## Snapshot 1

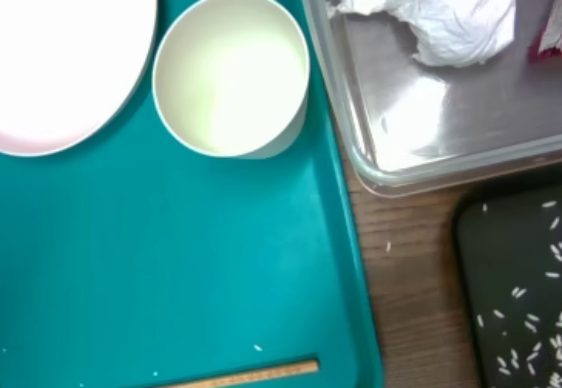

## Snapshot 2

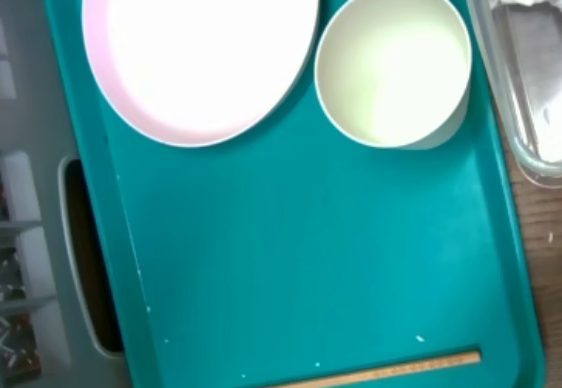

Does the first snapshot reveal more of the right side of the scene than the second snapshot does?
Yes
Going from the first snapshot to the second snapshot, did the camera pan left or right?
Left
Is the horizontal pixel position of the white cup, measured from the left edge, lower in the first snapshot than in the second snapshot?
Yes
